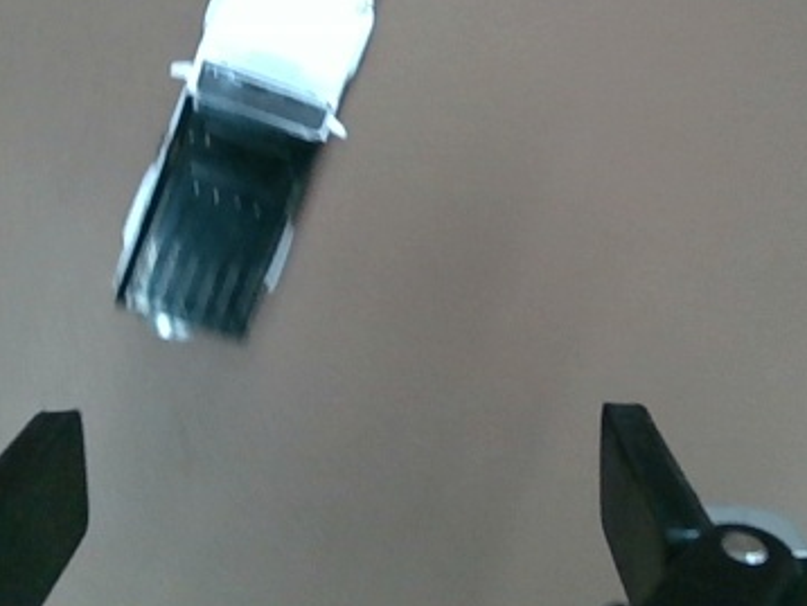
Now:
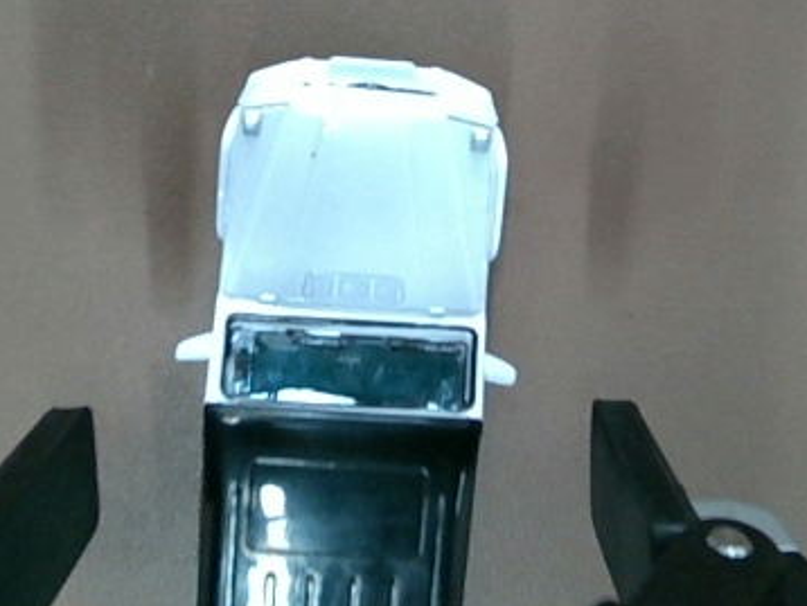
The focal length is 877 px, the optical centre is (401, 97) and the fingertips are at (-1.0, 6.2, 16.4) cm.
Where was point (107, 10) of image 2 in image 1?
out of view
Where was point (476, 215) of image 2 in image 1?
[349, 47]
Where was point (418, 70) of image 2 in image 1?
out of view
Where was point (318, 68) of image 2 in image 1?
out of view
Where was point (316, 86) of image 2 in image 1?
out of view
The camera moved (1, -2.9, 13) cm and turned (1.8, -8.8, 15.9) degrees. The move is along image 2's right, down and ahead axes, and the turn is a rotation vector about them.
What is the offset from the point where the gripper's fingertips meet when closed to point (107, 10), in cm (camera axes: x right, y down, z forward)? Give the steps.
Match in image 1: out of view, so can't triangulate
Estimated depth ≈ 17.0 cm
Right of the camera = (x - centre x) × depth / focal length = (107 - 401) × 17.0 / 877 = -5.7 cm
Down from the camera = (y - centre y) × depth / focal length = (10 - 97) × 17.0 / 877 = -1.7 cm
From the fingertips = (right, down, depth) - fingertips = (-5.7, -1.7, 17.0) - (-1.0, 6.2, 16.4) = (-4.7, -7.9, 0.6) cm
Would closing now pinch that exact spot? no
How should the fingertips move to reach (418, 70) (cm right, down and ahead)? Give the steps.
Match in image 1: out of view, so can't triangulate
Estimated depth ≈ 16.1 cm
Right of the camera = (x - centre x) × depth / focal length = (418 - 401) × 16.1 / 877 = 0.3 cm
Down from the camera = (y - centre y) × depth / focal length = (70 - 97) × 16.1 / 877 = -0.5 cm
From the fingertips = (right, down, depth) - fingertips = (0.3, -0.5, 16.1) - (-1.0, 6.2, 16.4) = (1.3, -6.7, -0.3) cm
Would closing now pinch that exact spot? no
